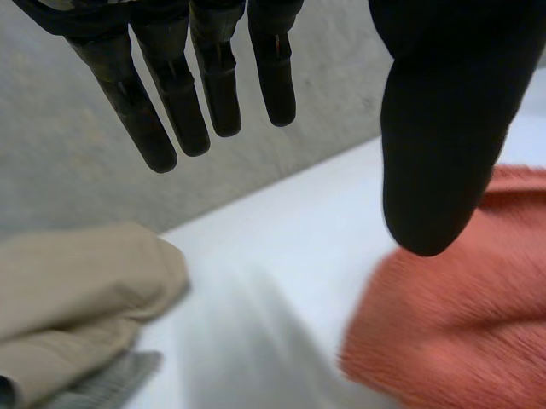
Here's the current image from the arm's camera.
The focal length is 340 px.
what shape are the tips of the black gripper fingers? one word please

rounded

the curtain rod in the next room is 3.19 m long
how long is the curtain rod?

3.19 m

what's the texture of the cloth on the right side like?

fuzzy, like terry towel

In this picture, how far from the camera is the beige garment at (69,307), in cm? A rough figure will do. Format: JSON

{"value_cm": 27}

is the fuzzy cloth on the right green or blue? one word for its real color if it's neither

red

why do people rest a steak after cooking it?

so it keeps its juices

